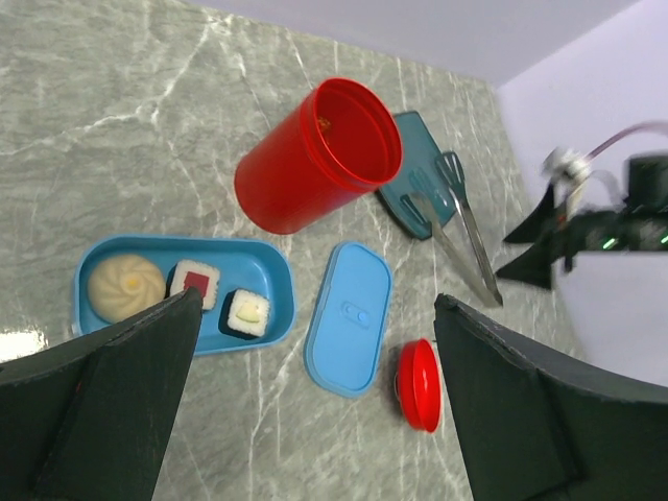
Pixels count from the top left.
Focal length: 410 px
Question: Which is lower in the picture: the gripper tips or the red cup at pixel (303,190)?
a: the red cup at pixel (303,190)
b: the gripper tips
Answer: b

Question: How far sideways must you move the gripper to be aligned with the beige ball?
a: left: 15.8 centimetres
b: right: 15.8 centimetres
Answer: a

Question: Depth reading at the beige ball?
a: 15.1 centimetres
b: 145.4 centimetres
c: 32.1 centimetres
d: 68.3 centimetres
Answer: c

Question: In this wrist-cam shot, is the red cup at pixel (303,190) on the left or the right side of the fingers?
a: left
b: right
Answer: a

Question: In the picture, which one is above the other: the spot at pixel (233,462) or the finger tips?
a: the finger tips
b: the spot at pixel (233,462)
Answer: a

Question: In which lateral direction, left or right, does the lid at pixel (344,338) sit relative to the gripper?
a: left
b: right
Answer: b

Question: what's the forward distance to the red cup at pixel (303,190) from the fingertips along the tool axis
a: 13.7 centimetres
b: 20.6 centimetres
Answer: b

